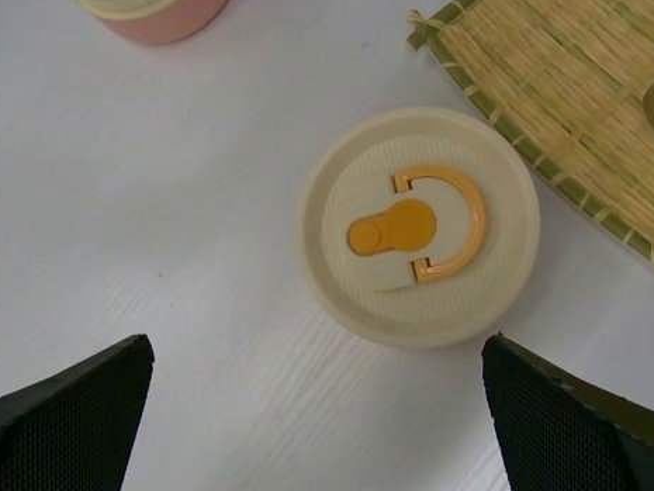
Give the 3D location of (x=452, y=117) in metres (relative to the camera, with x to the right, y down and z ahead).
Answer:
(0.058, -0.060, 0.260)

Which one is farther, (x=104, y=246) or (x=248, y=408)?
(x=104, y=246)

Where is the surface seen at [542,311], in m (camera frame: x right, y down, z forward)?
(0.118, 0.036, 0.300)

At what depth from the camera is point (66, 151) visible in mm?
392

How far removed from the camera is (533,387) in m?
0.116

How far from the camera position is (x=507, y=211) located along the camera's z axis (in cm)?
25.1

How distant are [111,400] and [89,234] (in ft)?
0.930

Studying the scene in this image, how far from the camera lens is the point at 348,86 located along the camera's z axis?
0.350 meters

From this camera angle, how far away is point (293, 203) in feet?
1.133

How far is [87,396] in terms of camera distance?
109mm

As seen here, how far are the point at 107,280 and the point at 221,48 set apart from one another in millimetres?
173

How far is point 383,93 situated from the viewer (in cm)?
34.3

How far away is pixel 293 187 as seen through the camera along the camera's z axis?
13.66 inches

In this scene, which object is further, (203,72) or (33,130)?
(33,130)

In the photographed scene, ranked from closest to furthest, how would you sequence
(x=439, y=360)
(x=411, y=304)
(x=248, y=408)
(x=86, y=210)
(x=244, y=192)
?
(x=411, y=304)
(x=439, y=360)
(x=248, y=408)
(x=244, y=192)
(x=86, y=210)

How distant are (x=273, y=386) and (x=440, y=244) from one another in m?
0.141

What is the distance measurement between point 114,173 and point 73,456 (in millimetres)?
307

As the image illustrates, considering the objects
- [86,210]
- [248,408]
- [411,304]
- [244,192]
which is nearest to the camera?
[411,304]

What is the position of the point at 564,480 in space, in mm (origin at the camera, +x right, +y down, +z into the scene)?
(44, 44, 100)

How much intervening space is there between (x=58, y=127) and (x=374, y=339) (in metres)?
0.287

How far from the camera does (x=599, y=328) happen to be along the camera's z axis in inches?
11.47

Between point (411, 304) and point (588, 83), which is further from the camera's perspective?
point (588, 83)

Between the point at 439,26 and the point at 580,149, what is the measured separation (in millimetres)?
105
